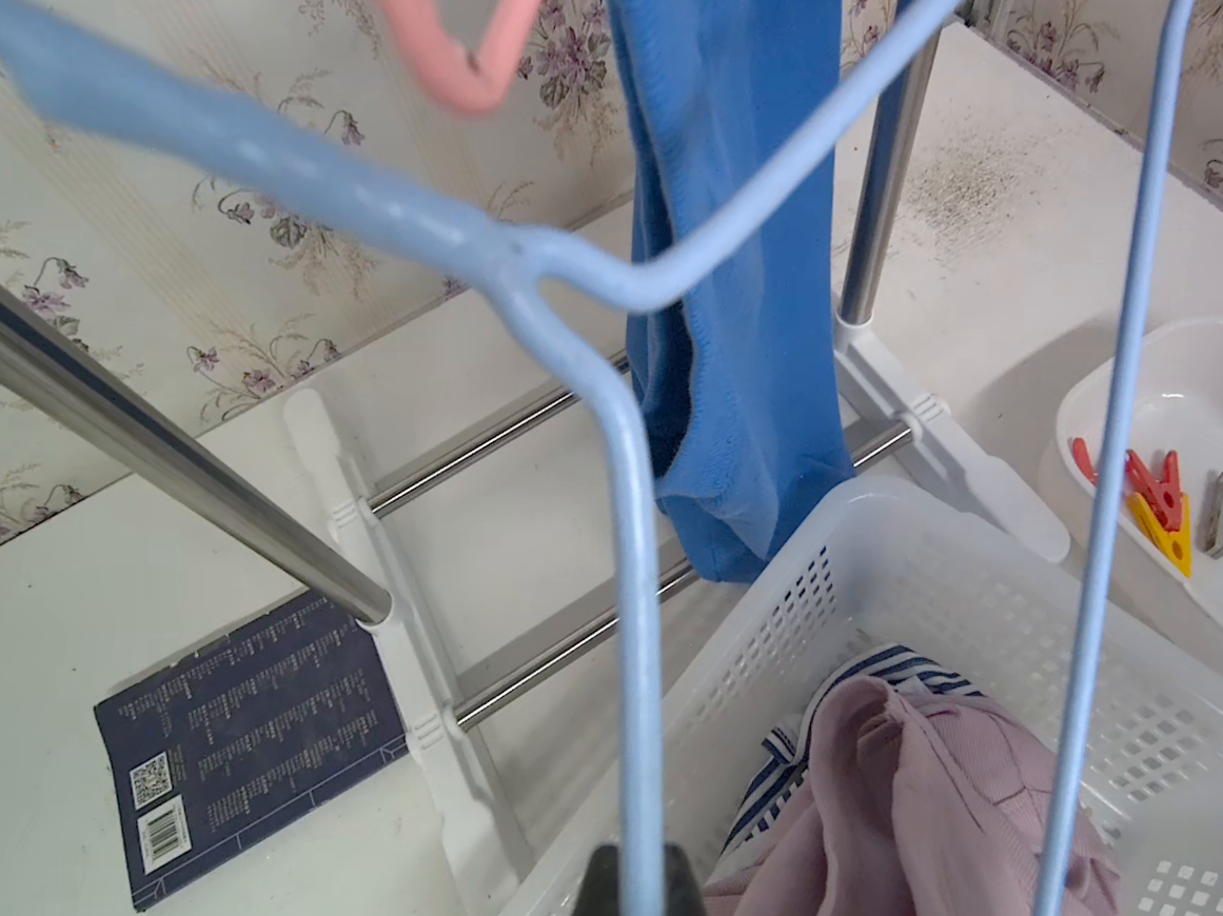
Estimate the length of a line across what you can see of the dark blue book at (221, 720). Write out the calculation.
True size: about 13.3 cm
Edge pixels: (184, 656), (284, 826)
Apparent size = sqrt((284 - 184)^2 + (826 - 656)^2) = 197 px
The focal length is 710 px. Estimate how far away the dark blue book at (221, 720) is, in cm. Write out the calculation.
Distance from the camera = focal length * true size / apparent size = 710 * 13.3 / 197 = 47.9 cm
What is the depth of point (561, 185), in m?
0.641
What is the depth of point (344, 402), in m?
0.585
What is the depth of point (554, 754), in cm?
44.4
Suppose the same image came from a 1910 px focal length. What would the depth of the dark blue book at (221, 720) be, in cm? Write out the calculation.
Distance from the camera = focal length * true size / apparent size = 1910 * 13.3 / 197 = 128.9 cm
